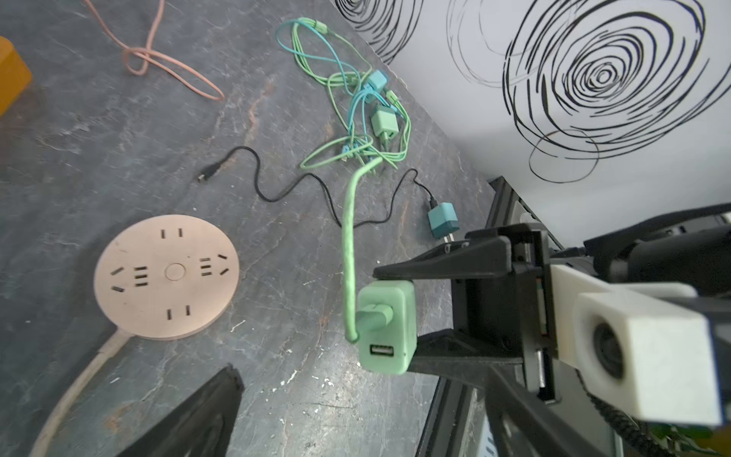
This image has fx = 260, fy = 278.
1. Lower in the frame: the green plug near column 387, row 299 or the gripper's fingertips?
the gripper's fingertips
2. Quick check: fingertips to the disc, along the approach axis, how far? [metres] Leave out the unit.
0.119
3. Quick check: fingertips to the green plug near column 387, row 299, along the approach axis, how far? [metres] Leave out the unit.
0.038
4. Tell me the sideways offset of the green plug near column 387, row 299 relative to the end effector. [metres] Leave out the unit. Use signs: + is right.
+0.013
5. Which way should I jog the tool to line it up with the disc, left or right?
left
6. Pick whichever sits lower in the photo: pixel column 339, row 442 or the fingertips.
pixel column 339, row 442
